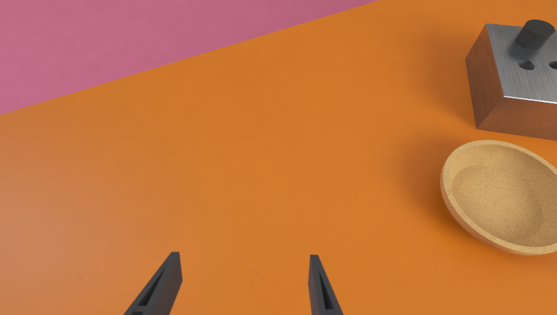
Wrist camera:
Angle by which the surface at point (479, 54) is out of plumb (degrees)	0°
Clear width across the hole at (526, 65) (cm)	1.2cm
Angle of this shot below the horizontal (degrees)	57°
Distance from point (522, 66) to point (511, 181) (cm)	10.1cm
